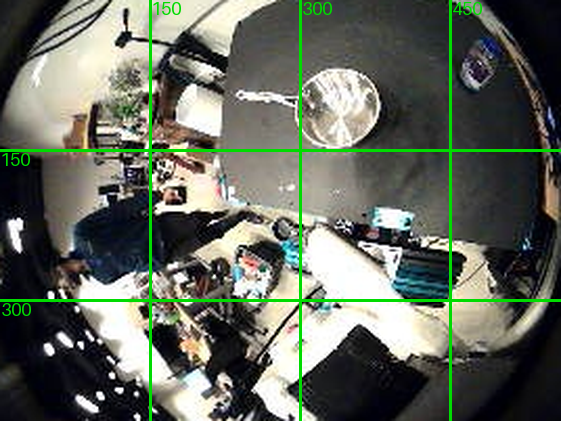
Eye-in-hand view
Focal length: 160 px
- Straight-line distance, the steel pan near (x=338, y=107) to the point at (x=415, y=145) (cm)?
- about 20.8 centimeters
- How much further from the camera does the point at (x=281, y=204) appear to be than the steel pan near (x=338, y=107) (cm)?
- about 14.8 centimeters
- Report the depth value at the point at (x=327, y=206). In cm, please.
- about 42.0 centimeters
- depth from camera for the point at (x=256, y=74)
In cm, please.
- about 46.6 centimeters
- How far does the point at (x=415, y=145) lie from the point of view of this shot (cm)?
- about 28.0 centimeters
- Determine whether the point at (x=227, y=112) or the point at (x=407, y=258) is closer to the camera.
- the point at (x=407, y=258)
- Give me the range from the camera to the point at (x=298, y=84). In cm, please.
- about 39.8 centimeters
